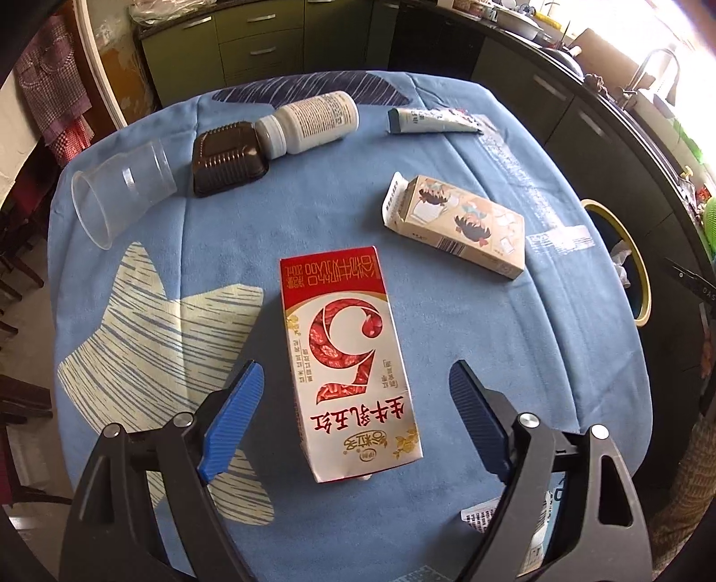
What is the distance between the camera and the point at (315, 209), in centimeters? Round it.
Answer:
20
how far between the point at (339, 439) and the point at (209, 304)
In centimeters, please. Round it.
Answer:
12
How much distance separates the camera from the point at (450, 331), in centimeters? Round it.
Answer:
17
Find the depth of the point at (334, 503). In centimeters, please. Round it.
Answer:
12
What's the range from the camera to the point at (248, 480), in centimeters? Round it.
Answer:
12
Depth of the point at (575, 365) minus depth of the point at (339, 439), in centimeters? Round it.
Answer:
6
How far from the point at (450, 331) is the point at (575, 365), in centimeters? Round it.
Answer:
12
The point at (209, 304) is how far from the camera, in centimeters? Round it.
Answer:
16
